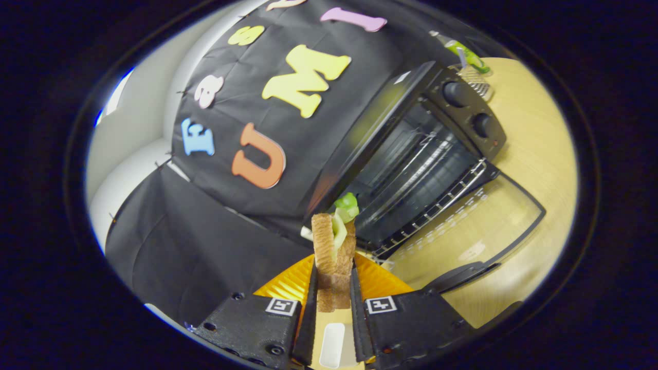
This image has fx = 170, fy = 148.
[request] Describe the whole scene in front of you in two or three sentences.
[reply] Your gripper is holding a sandwich with something green in it, close to a black toaster oven whose glass door is open. The oven stands on a light wooden surface. Behind it is a black cloth decorated with colorful letters.
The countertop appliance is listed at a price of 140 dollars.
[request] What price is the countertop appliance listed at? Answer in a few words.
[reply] 140 dollars
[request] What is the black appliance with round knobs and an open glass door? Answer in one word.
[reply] Oven
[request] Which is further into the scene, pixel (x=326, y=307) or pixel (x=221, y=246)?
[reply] Comparing pixel (x=221, y=246) and pixel (x=326, y=307), the more distant object is pixel (x=221, y=246).
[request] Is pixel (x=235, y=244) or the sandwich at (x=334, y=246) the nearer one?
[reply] Comparing pixel (x=235, y=244) and the sandwich at (x=334, y=246), the smaller distance from the camera belongs to the sandwich at (x=334, y=246).
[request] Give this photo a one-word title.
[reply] Lunchtime
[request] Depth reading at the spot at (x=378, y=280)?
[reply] Measured from the camera, the spot at (x=378, y=280) is 0.093 metres away.
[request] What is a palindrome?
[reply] A palindrome is a word or phrase that reads the same forwards and backwards, such as 'level'.
